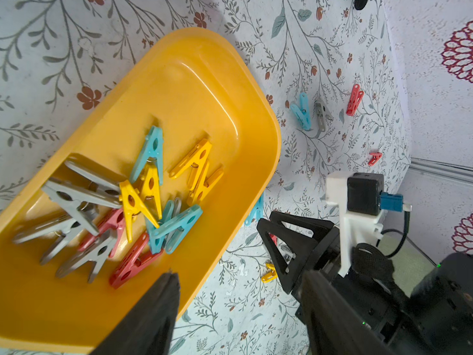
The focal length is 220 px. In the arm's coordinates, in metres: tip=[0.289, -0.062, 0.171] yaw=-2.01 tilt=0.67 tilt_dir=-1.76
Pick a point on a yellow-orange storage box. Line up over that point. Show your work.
Yellow-orange storage box: pixel (186, 87)
Spot straight below the gripper: (150, 176)
Offset right in the image ≈ 0.048 m
Offset up in the image ≈ 0.077 m
Image right, in the arm's axes = (cos(yaw), sin(yaw)) = (cos(-2.01), sin(-2.01)) = (-0.425, -0.905)
Image up, in the arm's axes = (-sin(yaw), cos(yaw)) = (0.905, -0.425)
Move = offset right * image right + offset up * image up = 0.048 * (-0.425, -0.905) + 0.077 * (0.905, -0.425) = (0.049, -0.076) m
New position = tip + move = (0.289, -0.062) + (0.049, -0.076) = (0.338, -0.138) m
Distance to move = sqrt(0.049^2 + (-0.076)^2) = 0.090 m
Lined up before moving (within 0.02 m)? 0.090 >= 0.02, so no
